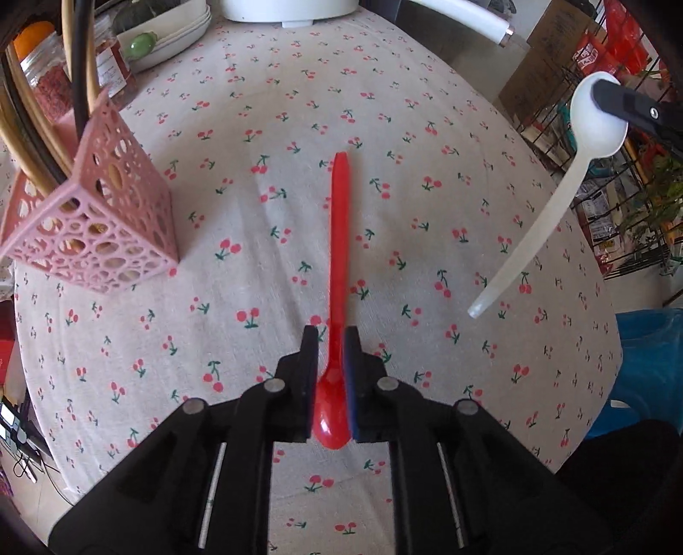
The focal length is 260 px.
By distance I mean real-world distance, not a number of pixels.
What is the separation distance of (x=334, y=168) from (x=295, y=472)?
0.633 ft

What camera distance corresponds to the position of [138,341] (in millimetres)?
131

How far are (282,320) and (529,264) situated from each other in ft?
0.627

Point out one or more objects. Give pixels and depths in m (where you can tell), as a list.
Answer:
- pink perforated holder (106, 230)
- blue stool (649, 366)
- red spoon (337, 255): 0.150 m
- cherry-print tablecloth (427, 127): 0.196 m

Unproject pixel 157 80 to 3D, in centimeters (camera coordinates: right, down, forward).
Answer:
(-20.0, -21.9, 19.4)

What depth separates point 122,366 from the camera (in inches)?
4.88

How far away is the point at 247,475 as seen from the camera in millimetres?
42

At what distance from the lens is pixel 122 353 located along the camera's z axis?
0.416ft

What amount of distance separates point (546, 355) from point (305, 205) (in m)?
0.215

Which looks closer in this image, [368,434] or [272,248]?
[368,434]

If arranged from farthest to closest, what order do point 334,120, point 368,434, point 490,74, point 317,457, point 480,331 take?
point 490,74
point 334,120
point 480,331
point 317,457
point 368,434

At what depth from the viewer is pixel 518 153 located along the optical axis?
203 millimetres

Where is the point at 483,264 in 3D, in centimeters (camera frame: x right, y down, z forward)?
(10.8, -0.3, 16.3)

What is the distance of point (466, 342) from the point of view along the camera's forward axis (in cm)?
14.7

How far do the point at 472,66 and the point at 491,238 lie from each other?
1.206 m

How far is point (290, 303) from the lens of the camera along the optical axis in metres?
0.147

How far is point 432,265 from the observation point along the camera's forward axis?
0.160m

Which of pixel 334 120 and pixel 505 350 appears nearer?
pixel 505 350
